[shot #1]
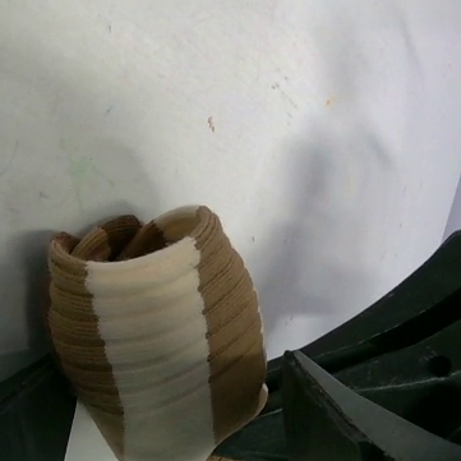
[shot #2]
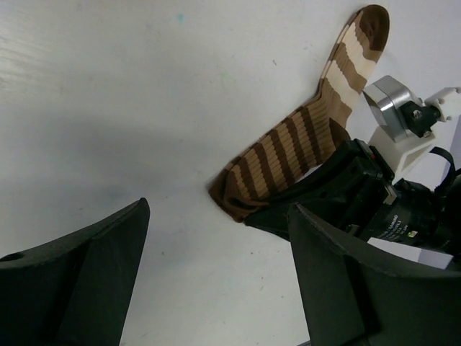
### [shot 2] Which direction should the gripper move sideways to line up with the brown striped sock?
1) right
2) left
1

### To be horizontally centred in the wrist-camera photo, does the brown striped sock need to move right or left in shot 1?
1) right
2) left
1

